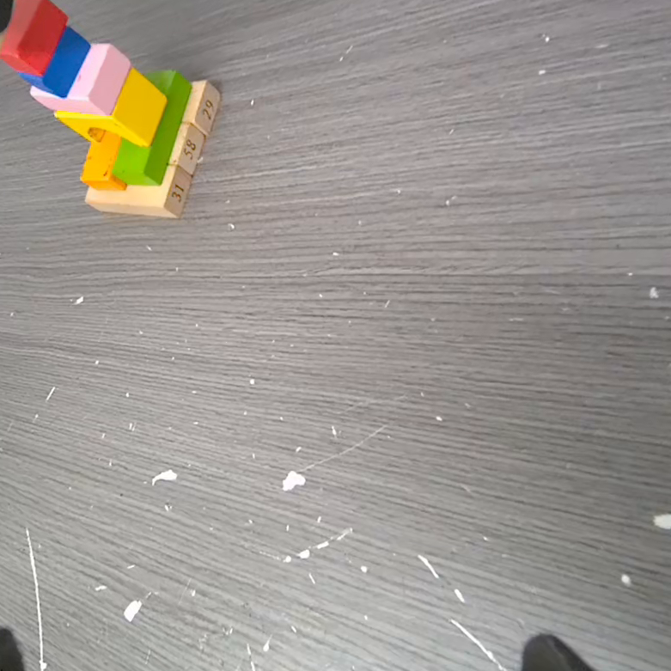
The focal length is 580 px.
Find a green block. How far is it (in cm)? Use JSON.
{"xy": [143, 164], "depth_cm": 31.4}
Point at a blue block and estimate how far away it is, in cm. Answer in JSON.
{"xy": [57, 78], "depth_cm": 27.8}
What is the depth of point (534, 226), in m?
0.21
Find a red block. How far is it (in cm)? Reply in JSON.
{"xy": [33, 32], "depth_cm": 26.7}
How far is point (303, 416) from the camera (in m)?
0.25
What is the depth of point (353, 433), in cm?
23.7
